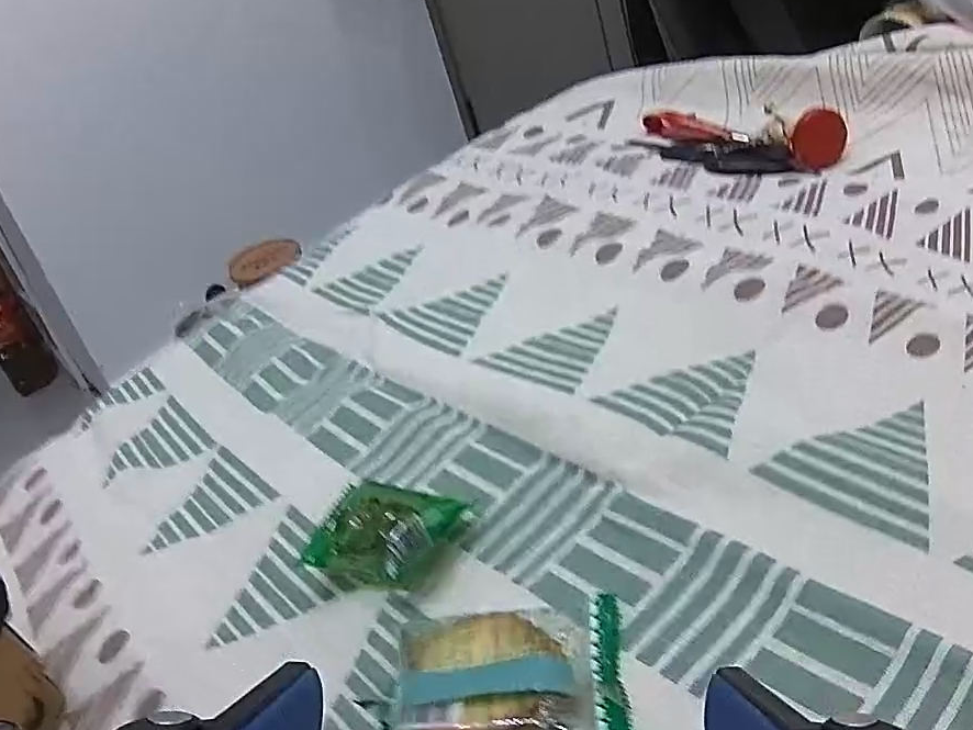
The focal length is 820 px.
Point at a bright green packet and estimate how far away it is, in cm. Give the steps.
Position in the image: (380, 536)
Edges: (377, 586), (399, 488)
Size in the image = √((399 - 377)² + (586 - 488)²) = 100 px
Physical size ≈ 3.8 cm
Distance from the camera = focal length × physical size / size in the image = 820 × 3.8 / 100 = 31.2 cm
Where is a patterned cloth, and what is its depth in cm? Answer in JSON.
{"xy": [966, 433], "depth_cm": 27.3}
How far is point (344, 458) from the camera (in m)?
0.381
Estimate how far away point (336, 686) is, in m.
0.279
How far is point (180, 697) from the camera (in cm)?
29.4
